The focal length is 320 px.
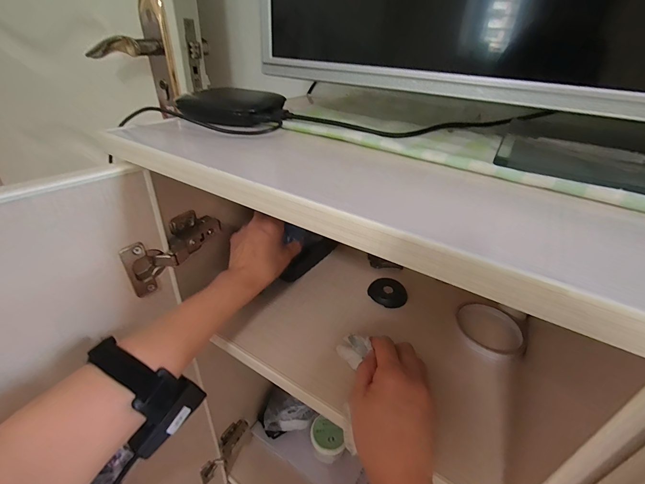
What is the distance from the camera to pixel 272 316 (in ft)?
1.337

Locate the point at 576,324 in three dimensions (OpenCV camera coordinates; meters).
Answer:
(0.107, 0.035, 0.133)

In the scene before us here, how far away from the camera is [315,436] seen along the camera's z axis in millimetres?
635

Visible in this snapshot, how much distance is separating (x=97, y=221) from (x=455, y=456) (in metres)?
0.386

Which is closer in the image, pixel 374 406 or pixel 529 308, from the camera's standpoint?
pixel 529 308

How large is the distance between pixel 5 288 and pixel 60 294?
0.038 meters

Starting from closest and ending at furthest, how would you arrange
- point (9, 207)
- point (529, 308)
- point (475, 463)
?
point (529, 308) < point (9, 207) < point (475, 463)

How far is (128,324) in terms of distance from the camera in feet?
1.064

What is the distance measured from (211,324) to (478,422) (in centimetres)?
28.2

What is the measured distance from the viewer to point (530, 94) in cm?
25.0

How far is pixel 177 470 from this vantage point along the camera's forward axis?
50.5 cm

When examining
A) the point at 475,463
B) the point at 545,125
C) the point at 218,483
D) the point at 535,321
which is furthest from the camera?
the point at 218,483

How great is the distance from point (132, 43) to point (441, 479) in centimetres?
61.0

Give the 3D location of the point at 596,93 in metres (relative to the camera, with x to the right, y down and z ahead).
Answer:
(0.199, -0.108, 0.230)

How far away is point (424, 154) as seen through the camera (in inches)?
10.14

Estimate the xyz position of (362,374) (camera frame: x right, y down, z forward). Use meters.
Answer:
(0.037, 0.125, 0.299)

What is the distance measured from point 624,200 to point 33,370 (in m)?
0.467

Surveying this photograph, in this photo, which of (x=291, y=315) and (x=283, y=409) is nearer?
(x=291, y=315)

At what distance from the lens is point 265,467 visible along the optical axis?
66.3 cm

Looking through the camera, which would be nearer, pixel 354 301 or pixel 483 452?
pixel 483 452

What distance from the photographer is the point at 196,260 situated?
397mm

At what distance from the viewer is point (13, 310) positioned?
0.255m

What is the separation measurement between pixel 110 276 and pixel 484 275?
0.322 meters
